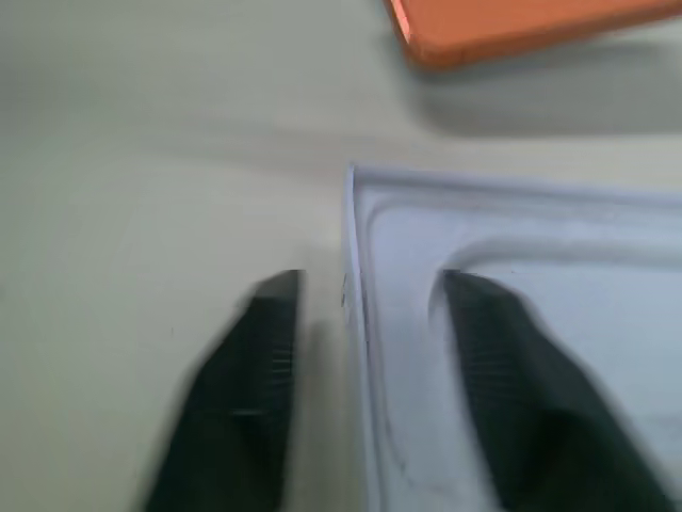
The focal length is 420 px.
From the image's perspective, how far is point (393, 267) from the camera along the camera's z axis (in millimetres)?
111

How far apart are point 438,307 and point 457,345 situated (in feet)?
0.082

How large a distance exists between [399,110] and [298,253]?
0.080 meters

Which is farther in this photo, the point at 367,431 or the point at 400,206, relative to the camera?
the point at 400,206

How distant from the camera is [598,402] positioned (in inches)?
2.45

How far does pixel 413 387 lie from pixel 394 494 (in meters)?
0.022

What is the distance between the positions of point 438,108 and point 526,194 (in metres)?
0.052

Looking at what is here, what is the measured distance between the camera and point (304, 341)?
0.094m

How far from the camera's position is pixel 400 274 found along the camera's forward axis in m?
0.110

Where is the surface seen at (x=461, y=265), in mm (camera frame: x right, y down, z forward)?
(34, 3, 114)

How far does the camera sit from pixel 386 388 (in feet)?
0.306

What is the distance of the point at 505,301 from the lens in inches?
3.02

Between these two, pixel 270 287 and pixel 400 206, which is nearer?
pixel 270 287

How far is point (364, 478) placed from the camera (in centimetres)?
8.1

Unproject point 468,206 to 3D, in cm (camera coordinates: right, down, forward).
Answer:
(4.0, -1.5, 12.5)

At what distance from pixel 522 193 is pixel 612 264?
35 mm

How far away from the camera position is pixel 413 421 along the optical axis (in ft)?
0.294

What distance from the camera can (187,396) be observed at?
6.5 centimetres

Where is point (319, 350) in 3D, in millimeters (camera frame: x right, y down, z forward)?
(-4, 21, 92)
